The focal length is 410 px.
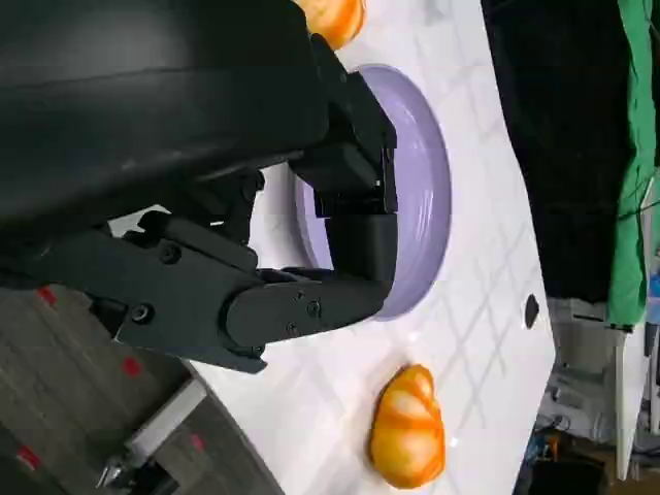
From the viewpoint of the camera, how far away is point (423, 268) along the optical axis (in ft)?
1.226

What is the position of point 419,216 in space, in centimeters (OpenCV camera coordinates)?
(7.8, -3.1, 37.9)

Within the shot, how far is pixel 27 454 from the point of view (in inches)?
28.28

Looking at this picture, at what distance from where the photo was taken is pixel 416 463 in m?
0.341

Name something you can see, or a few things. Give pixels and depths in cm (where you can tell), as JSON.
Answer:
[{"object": "plate", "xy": [425, 197]}, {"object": "bread", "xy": [409, 427], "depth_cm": 34.8}]

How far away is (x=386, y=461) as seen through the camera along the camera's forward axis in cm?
34.3

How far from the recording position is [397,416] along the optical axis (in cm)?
35.2

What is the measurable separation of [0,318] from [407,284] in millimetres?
729

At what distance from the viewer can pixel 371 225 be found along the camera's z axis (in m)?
0.118

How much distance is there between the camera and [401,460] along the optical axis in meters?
0.341

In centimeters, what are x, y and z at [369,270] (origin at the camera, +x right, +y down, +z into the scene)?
(1.0, 0.6, 11.9)

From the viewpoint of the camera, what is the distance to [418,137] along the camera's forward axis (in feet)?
1.211
